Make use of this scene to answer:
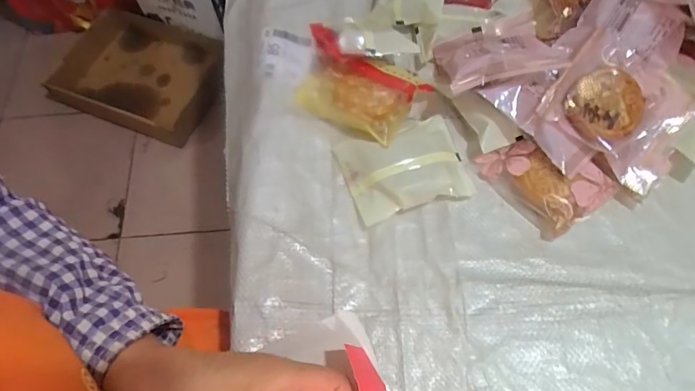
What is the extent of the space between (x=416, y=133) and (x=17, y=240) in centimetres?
34.3

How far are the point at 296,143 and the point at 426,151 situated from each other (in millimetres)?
137

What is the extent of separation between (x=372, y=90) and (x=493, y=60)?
123 millimetres

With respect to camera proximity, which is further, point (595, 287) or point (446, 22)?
point (446, 22)

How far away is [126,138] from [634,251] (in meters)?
1.25

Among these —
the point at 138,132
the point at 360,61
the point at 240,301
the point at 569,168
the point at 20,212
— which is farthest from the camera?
the point at 138,132

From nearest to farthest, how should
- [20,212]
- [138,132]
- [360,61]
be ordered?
[20,212], [360,61], [138,132]

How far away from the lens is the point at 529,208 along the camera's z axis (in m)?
0.43

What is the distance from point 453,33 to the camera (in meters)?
0.49

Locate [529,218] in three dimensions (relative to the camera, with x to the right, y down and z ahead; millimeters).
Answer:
(178, 22, 431)

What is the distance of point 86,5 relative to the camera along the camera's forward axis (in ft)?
4.28

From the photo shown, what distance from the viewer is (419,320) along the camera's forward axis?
1.287ft

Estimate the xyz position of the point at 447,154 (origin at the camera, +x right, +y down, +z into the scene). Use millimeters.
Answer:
(98, -40, 432)

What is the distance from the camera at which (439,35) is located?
485 mm

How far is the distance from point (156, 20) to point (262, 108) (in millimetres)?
1061

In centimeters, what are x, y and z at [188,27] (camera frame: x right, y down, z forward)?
(-48.3, -51.2, 133.7)

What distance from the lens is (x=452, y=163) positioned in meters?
0.43

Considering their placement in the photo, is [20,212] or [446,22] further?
[446,22]

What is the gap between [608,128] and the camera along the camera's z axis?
1.309 ft

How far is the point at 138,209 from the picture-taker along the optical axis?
50.90 inches

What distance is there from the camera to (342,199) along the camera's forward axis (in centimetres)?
44.5

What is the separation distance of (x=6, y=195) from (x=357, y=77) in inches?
12.90

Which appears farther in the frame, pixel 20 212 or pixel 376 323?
pixel 376 323
